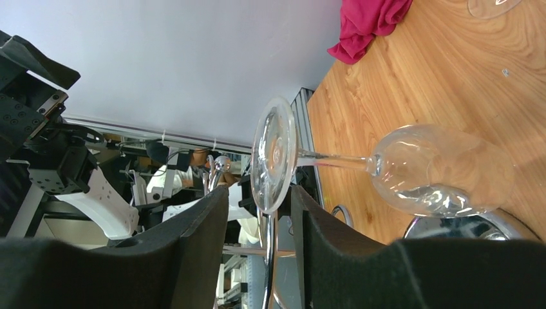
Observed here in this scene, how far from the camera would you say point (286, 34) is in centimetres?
60.6

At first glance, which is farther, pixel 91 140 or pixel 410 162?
pixel 91 140

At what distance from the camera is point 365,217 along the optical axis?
431mm

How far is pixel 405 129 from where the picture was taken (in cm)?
20.0

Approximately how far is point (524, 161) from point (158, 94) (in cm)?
72.8

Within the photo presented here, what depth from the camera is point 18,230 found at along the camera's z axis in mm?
3229

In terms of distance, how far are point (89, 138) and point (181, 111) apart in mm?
371

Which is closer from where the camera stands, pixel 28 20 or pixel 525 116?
pixel 525 116

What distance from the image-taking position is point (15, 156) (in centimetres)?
37.3

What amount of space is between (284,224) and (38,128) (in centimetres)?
53.9

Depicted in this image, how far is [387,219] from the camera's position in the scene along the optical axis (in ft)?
1.269

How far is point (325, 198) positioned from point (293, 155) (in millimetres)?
423

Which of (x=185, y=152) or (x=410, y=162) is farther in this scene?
(x=185, y=152)

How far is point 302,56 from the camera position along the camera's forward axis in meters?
0.656

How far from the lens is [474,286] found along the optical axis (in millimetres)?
30

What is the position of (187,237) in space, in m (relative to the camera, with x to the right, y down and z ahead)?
(-0.023, 0.023, 0.076)

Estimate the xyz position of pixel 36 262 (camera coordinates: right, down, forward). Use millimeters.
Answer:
(-27, 13, 32)

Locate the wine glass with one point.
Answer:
(438, 170)
